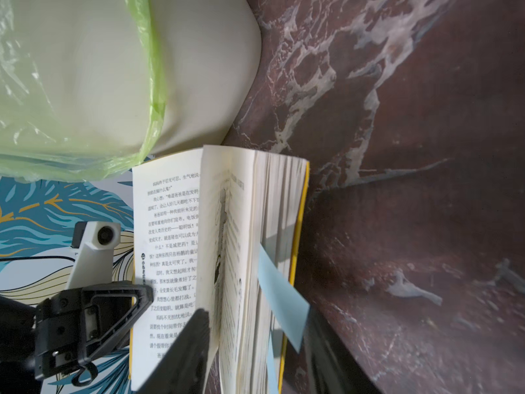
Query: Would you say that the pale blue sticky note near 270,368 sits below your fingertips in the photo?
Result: yes
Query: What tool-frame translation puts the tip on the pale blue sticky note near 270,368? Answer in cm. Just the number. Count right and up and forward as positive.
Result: [+0.9, -7.1, +1.9]
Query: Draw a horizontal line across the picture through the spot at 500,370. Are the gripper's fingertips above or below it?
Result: above
